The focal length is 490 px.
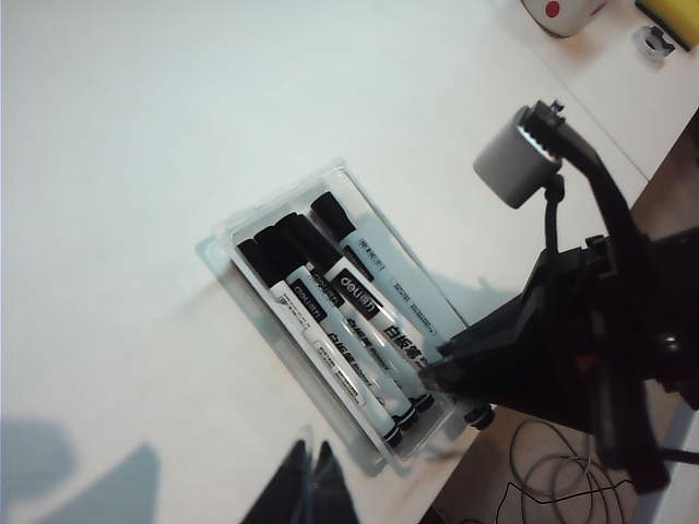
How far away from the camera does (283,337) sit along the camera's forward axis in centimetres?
28.5

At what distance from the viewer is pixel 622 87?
1.869 feet

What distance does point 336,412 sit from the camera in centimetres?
28.2

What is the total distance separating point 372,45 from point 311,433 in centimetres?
31.3

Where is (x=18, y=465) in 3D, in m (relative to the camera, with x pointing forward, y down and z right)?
(0.213, 0.087, -0.147)

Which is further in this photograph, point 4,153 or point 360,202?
point 360,202

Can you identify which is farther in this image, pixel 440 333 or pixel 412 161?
pixel 412 161

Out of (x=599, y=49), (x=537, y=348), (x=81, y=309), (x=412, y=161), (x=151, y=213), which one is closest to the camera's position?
(x=537, y=348)

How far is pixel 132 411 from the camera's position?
240 mm

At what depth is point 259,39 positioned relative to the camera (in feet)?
1.19

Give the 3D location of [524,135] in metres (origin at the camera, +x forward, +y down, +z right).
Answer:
(0.173, -0.044, 0.058)

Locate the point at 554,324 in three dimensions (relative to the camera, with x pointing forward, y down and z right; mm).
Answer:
(190, 23, 75)

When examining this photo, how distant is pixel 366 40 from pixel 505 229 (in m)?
0.19

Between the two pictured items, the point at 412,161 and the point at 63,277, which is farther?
the point at 412,161

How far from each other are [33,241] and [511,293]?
30.6 centimetres

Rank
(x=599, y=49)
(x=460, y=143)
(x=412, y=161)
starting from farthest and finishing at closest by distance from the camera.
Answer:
(x=599, y=49) > (x=460, y=143) > (x=412, y=161)

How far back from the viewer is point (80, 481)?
0.22 meters

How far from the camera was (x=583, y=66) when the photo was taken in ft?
1.81

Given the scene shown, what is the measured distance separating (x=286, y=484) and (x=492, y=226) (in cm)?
33.8

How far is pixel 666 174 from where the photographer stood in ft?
6.61

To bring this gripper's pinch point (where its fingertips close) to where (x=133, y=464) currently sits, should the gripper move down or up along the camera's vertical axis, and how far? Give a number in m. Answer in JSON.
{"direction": "down", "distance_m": 0.056}

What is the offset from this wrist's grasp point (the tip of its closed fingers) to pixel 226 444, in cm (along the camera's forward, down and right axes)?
(15.7, 5.4, -5.7)

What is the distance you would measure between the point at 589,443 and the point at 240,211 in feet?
4.39

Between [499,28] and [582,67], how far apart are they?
11.4 centimetres

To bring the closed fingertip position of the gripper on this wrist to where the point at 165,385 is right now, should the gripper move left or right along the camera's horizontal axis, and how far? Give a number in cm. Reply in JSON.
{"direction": "left", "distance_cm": 8.8}

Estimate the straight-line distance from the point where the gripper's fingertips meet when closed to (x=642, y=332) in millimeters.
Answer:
140

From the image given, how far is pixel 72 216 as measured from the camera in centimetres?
26.2
